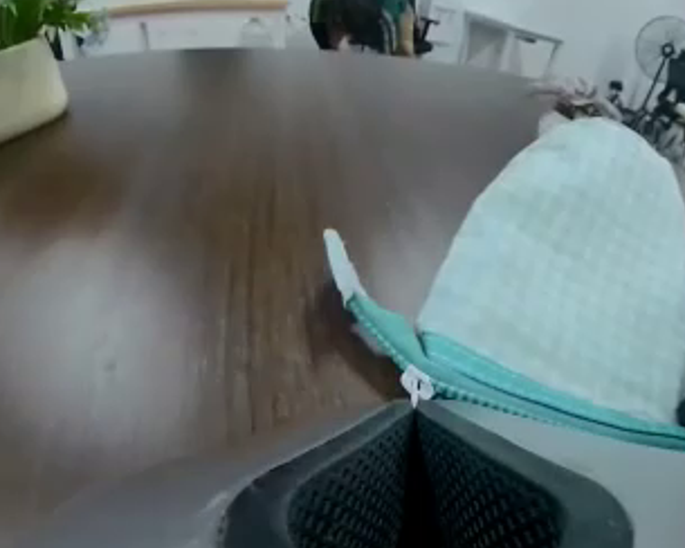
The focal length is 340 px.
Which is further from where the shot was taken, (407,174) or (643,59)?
(643,59)

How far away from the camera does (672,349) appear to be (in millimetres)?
115

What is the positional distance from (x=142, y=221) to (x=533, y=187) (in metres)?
0.214

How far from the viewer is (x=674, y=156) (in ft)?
7.848

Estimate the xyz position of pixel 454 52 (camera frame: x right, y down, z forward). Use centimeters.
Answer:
(101.3, -210.2, 268.9)

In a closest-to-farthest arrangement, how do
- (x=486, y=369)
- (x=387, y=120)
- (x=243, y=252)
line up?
(x=486, y=369)
(x=243, y=252)
(x=387, y=120)

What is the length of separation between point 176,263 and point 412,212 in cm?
13.2

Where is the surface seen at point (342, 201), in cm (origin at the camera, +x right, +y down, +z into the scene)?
(-0.1, -4.4, 20.3)

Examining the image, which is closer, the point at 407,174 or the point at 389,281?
the point at 389,281

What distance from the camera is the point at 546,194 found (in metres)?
0.154

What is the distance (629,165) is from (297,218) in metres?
0.192

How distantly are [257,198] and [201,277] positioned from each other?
2.54 inches

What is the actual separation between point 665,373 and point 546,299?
0.067 meters

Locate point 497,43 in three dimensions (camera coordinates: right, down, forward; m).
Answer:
(1.475, -2.282, 2.666)

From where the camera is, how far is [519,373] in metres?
0.120

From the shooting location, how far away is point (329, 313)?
14.7 centimetres

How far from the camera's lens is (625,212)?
0.142m

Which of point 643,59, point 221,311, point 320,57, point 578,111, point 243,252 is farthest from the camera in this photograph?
point 643,59

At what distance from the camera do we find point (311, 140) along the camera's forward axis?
0.255 m

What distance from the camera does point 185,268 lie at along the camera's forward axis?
0.521 feet

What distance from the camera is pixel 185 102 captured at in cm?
29.5

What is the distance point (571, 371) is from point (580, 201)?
3.57 inches

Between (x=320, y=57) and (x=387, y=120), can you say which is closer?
(x=387, y=120)
